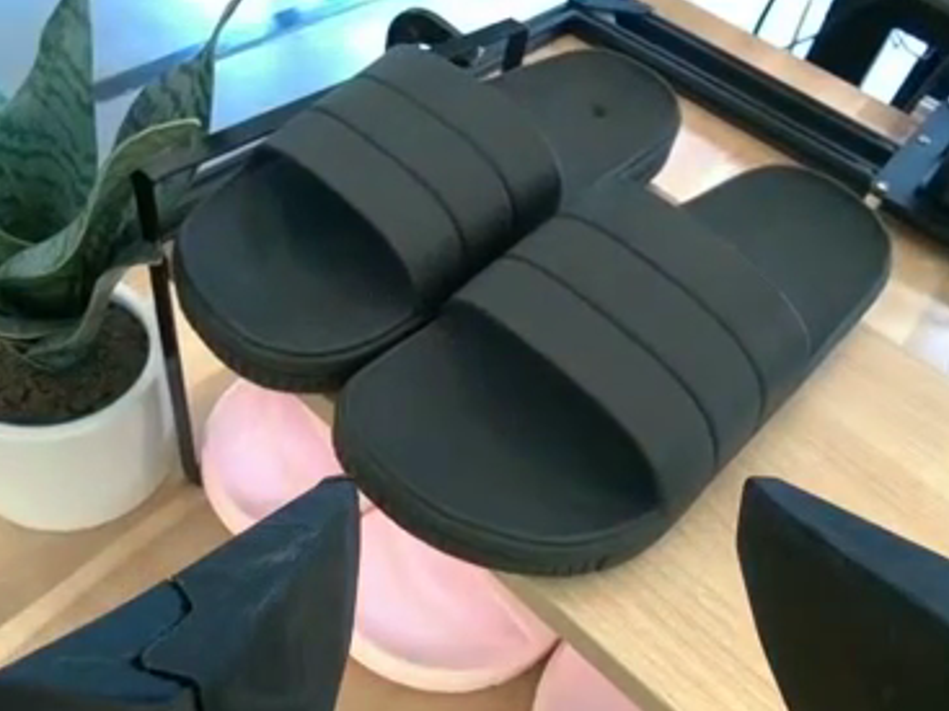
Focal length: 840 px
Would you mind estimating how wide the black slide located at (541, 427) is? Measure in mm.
Around 91 mm across.
